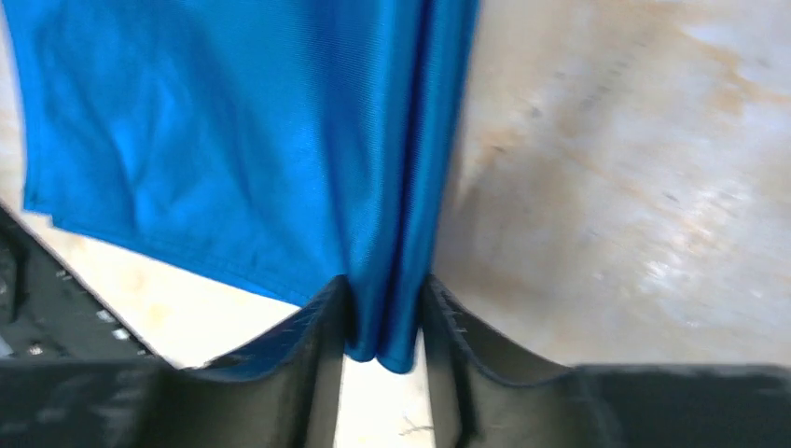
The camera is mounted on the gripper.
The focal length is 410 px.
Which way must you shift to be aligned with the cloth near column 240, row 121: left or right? left
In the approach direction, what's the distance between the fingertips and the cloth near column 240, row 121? ~6.2 cm
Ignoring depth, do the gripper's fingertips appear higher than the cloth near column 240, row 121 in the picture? no
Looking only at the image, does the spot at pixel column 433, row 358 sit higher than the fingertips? no
